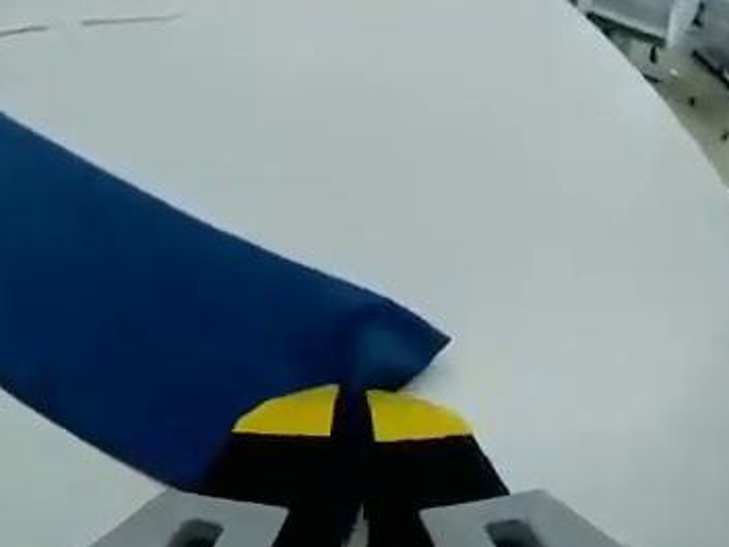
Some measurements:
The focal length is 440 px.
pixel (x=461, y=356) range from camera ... 146 mm
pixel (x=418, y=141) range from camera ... 220 mm
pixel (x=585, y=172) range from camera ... 215 mm
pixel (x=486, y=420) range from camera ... 132 mm
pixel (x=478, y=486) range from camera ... 73 mm
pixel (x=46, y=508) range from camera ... 96 mm
